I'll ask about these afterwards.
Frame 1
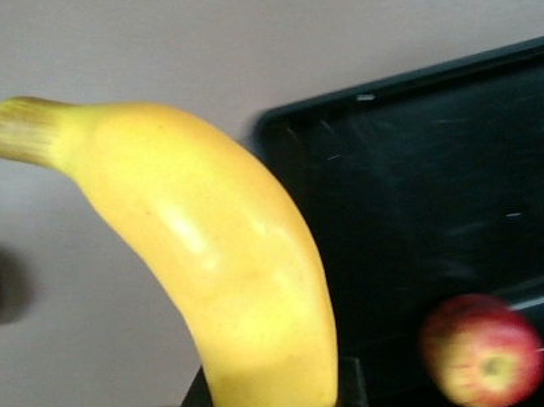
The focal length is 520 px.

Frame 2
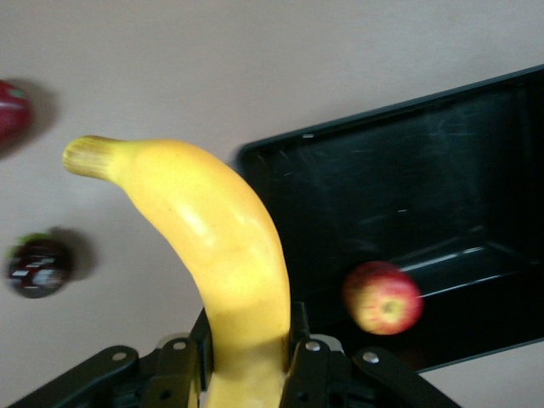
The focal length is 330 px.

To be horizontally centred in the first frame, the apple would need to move left.
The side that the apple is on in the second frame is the right.
